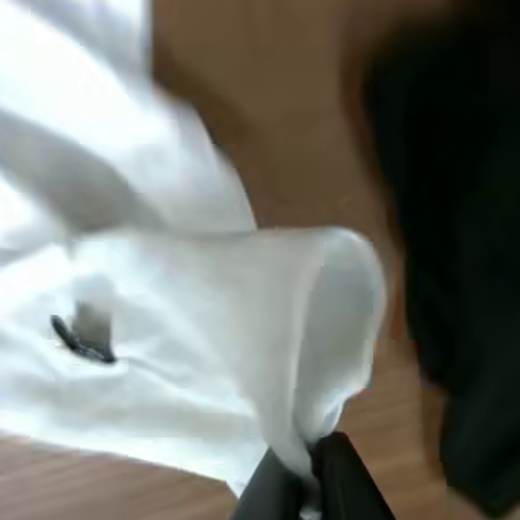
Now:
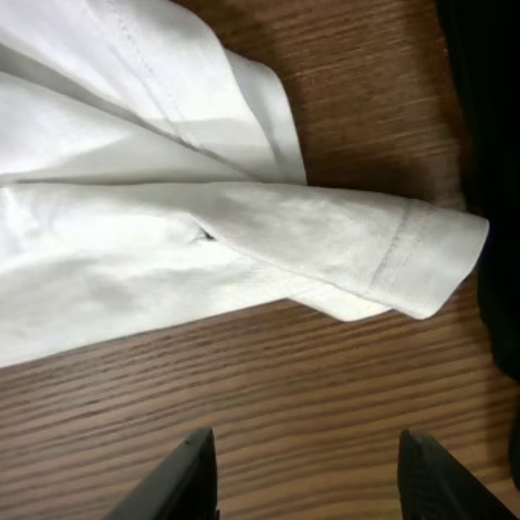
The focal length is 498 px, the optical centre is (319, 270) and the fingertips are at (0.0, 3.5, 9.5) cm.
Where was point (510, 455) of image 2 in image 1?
[441, 455]
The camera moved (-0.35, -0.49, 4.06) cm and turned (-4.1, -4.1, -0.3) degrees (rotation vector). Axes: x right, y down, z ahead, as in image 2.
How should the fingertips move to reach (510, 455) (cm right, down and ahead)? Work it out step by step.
Same point in image 1: (441, 455)
Lens distortion: small
Without the rotation = (441, 455) rotated by (4.1, 4.1, 0.3) degrees = (475, 419)
Disparity in y = 419 - 455 = -36 px
Pixels from centre = 419 - 270 = 149 px
Depth = (focal length * move down - pixels from centre * move ahead) / disparity = (498 * (-0.49) - 149 * 4.06) / (-36) = (-244.02 - 604.94) / (-36) = -848.96 / (-36) = 23.6 cm
Right of the camera = (x - centre x) * depth / focal length = (510 - 319) * 23.6 / 498 = 9.1 cm
Down from the camera = (y - centre y) * depth / focal length = (455 - 270) * 23.6 / 498 = 8.8 cm
Offset = (right, down, depth) - fingertips = (9.1, 8.8, 23.6) - (0.0, 3.5, 9.5) = (9.1, 5.3, 14.1) cm
Would closing now pinch that exact spot? no
